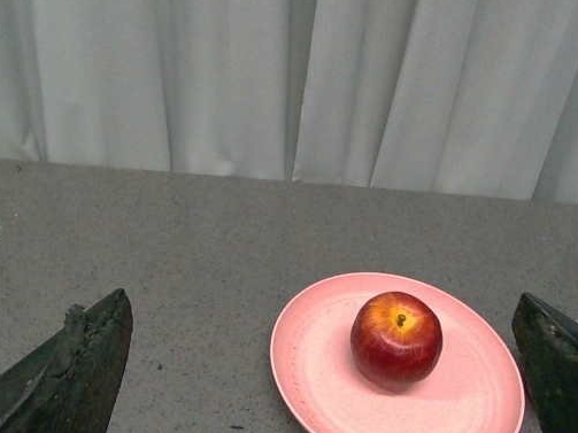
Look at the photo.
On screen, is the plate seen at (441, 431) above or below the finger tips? In the shot, the plate seen at (441, 431) is below the finger tips.
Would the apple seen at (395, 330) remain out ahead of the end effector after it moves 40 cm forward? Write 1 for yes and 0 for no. 0
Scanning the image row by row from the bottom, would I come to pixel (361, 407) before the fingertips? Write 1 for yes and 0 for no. 1.
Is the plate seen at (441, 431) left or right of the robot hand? I'm going with right.
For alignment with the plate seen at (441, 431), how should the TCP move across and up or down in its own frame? You'd move 12.9 cm right and 27.5 cm down.
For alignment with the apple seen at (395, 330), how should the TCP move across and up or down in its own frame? Move the gripper 9.0 cm right and 20.3 cm down.
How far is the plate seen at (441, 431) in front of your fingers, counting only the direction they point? 16.4 cm or so.
